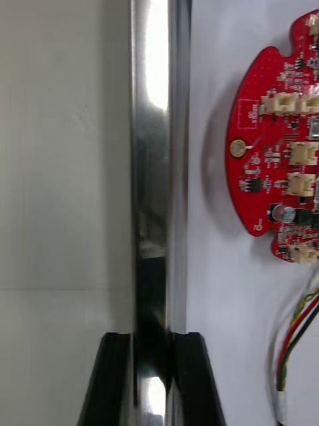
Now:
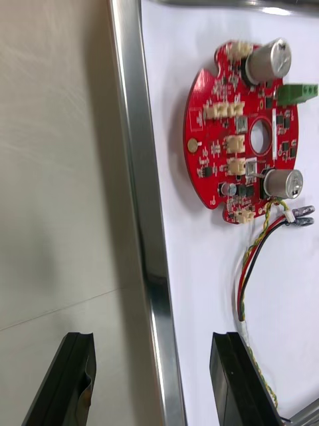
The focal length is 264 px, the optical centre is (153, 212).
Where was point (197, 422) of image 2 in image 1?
out of view
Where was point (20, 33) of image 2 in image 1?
out of view
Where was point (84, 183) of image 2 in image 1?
out of view
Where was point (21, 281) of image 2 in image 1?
out of view
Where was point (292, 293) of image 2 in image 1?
out of view
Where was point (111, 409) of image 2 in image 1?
out of view
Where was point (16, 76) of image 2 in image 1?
out of view
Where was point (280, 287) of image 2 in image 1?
out of view
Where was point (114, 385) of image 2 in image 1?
out of view
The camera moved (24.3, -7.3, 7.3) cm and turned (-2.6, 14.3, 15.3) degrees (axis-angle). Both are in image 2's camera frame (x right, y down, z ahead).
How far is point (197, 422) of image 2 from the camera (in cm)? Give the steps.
Match in image 1: out of view, so can't triangulate
Depth by eye ≈ 18.0 cm
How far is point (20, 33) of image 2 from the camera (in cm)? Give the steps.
Match in image 1: out of view, so can't triangulate
Depth by eye ≈ 10.1 cm
